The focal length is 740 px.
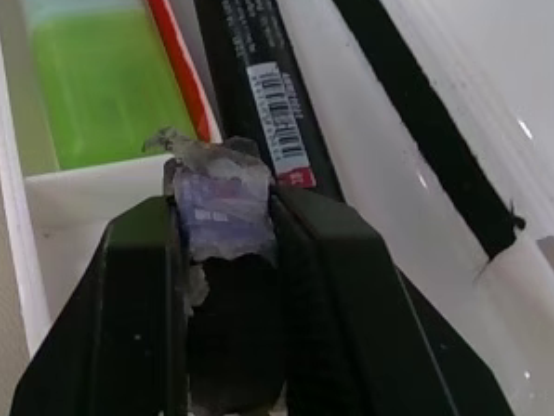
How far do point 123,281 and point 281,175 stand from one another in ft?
0.232

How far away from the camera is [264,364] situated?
0.290ft

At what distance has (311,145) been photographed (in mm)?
144

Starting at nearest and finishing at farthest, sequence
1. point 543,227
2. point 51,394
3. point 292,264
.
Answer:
point 51,394
point 292,264
point 543,227

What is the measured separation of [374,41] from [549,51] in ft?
0.129

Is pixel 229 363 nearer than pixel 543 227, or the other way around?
pixel 229 363

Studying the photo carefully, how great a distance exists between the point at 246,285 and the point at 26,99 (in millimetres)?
93

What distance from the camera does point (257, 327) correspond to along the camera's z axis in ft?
0.287

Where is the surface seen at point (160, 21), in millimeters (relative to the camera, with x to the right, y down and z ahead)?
(-26, -43, 163)

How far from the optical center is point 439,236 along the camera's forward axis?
15.7 cm

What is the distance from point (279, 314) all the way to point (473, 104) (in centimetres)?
8.5

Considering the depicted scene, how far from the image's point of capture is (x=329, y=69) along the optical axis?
178 millimetres

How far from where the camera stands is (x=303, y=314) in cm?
8.0

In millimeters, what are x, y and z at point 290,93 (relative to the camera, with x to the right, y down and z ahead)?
(2, -23, 150)

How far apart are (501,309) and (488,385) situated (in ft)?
0.266

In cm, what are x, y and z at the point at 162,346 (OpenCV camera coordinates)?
(-1.0, 1.2, 6.5)

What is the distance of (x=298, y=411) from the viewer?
83mm

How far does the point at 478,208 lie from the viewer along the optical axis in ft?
0.496

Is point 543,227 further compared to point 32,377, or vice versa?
point 543,227

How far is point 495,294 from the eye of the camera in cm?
14.8

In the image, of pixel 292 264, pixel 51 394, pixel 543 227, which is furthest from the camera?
pixel 543 227

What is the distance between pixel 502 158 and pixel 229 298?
0.082 m

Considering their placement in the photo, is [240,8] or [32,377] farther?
[240,8]
